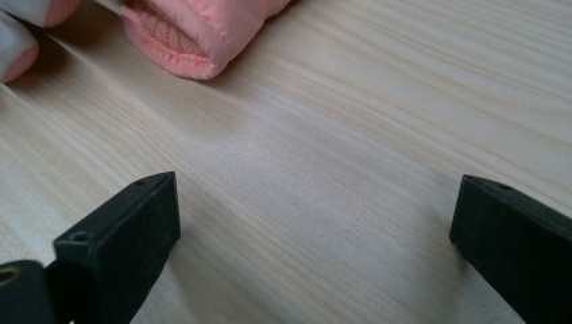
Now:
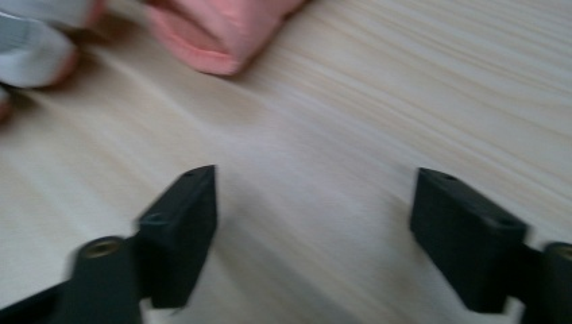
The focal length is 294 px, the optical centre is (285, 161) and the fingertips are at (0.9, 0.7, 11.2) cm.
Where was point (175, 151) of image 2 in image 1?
[148, 161]
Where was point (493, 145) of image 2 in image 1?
[488, 152]
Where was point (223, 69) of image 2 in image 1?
[201, 73]
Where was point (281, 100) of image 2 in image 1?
[264, 106]
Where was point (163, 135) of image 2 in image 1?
[135, 144]
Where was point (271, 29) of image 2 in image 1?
[254, 31]
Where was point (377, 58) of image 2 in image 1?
[364, 62]
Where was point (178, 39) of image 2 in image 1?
[155, 42]
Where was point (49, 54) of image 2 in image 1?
[4, 52]
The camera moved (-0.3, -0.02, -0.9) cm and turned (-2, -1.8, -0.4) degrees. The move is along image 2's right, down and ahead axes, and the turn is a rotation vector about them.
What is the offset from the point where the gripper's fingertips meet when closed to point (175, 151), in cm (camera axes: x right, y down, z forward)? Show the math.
In image 1: (148, 161)
Lens distortion: small
Without the rotation = (148, 161) rotated by (2, 1.8, 0.4) degrees = (159, 150)
Parallax in x = 159 − 175 = -16 px
Pixels from centre = 159 − 285 = -126 px
Depth = (focal length × move right − pixels from centre × move ahead) ÷ parallax = (294 × (-0.3) − (-126) × (-0.9)) ÷ (-16) = (-88.2 − 113.4) ÷ (-16) = -201.6 ÷ (-16) = 12.6 cm
Right of the camera = (x − centre x) × depth ÷ focal length = (175 − 285) × 12.6 ÷ 294 = -4.7 cm
Down from the camera = (y − centre y) × depth ÷ focal length = (151 − 161) × 12.6 ÷ 294 = -0.4 cm
From the fingertips = (right, down, depth) − fingertips = (-4.7, -0.4, 12.6) − (0.9, 0.7, 11.2) = (-5.6, -1.1, 1.4) cm
Between the fingers? no
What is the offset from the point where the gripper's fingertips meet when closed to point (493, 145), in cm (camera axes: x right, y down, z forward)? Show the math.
In image 1: (488, 152)
Lens distortion: small
Without the rotation = (488, 152) rotated by (2, 1.8, 0.4) degrees = (502, 143)
Parallax in x = 502 − 493 = 9 px, too small to triangulate
Depth ≈ 11.8 cm
Right of the camera = (x − centre x) × depth ÷ focal length = (493 − 285) × 11.8 ÷ 294 = 8.3 cm
Down from the camera = (y − centre y) × depth ÷ focal length = (145 − 161) × 11.8 ÷ 294 = -0.6 cm
From the fingertips = (right, down, depth) − fingertips = (8.3, -0.6, 11.8) − (0.9, 0.7, 11.2) = (7.4, -1.3, 0.6) cm
Between the fingers? no
